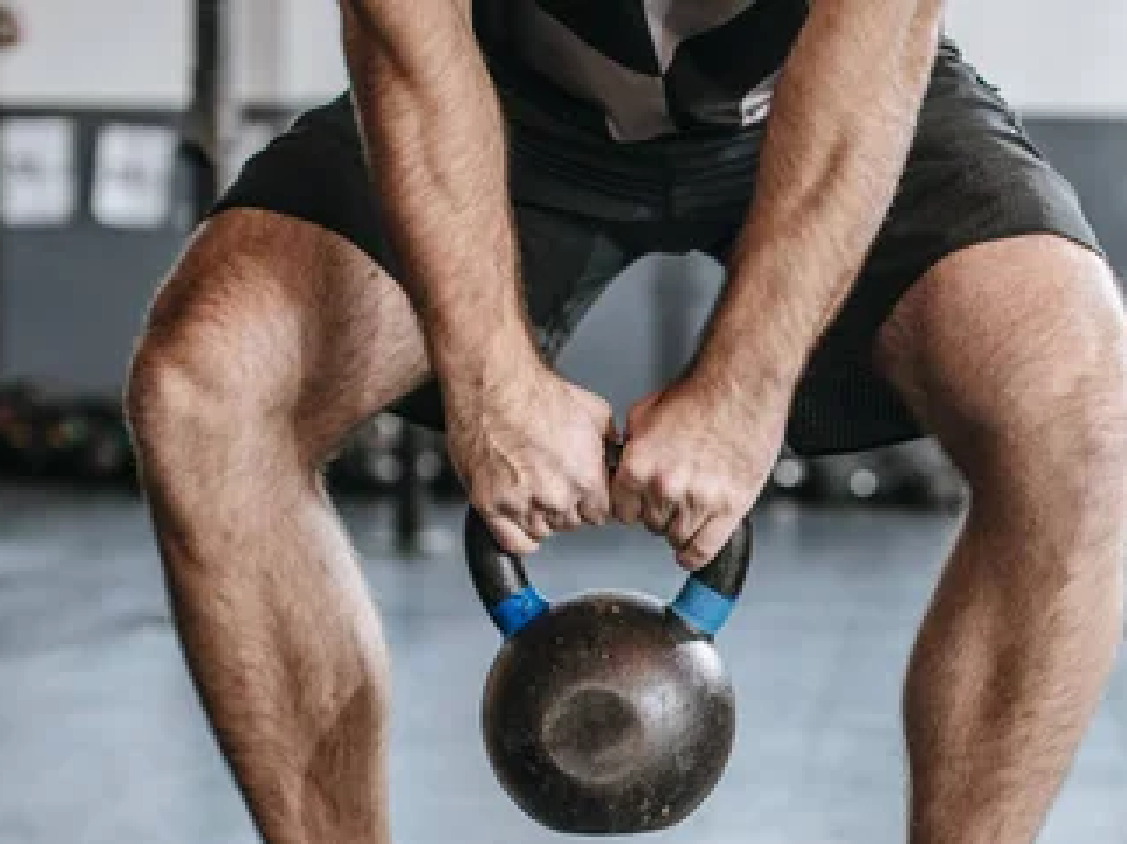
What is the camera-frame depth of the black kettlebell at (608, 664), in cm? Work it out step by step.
Opposite edges: (468, 515), (681, 821)
True size parallel to the image plane: about 19.8 cm
Apparent size = sqrt((681 - 468)^2 + (821 - 515)^2) = 373 px
Focal length: about 2790 px
Depth = focal length * true size / apparent size = 2790 * 19.8 / 373 = 148.1 cm
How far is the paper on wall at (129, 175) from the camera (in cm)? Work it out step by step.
Opposite edges: (131, 123), (131, 229)
True size parallel to the image plane: about 28.8 cm
Apparent size = 229 - 123 = 106 px
Depth = focal length * true size / apparent size = 2790 * 28.8 / 106 = 758.0 cm
